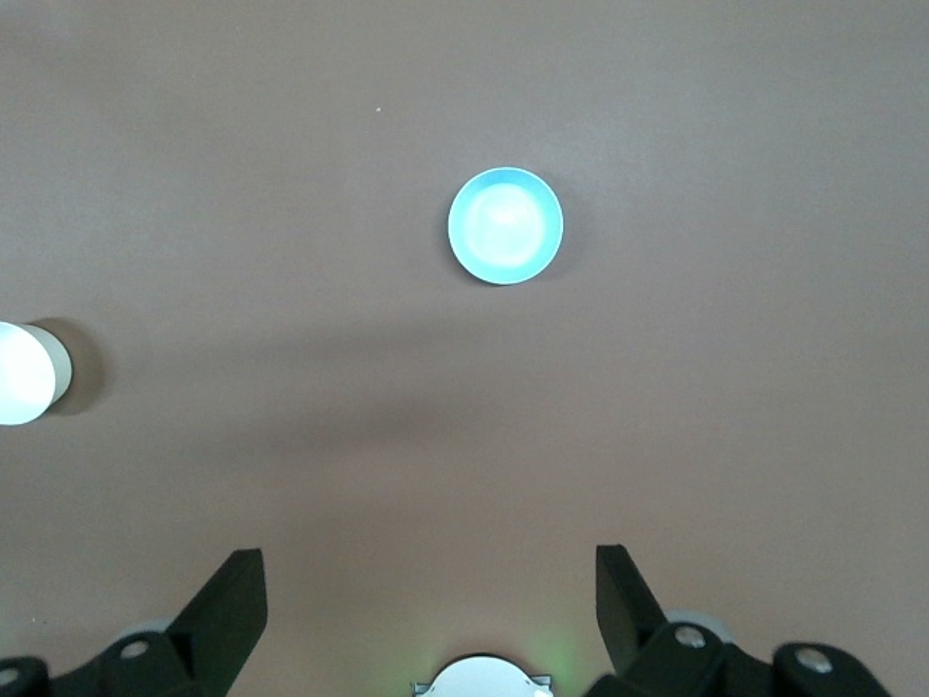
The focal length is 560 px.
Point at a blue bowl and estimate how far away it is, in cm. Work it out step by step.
Pixel: (505, 225)
Endpoints: (505, 167), (505, 283)
Apparent size = 283 - 167 = 116 px
True size ≈ 12.3 cm
Depth = focal length × true size / apparent size = 560 × 12.3 / 116 = 59.4 cm
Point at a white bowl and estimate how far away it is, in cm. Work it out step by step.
Pixel: (22, 372)
Endpoints: (36, 327), (36, 418)
Apparent size = 418 - 327 = 91 px
True size ≈ 10.3 cm
Depth = focal length × true size / apparent size = 560 × 10.3 / 91 = 63.4 cm
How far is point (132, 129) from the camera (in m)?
0.61
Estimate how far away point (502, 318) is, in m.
0.65
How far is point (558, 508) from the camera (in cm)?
69.2
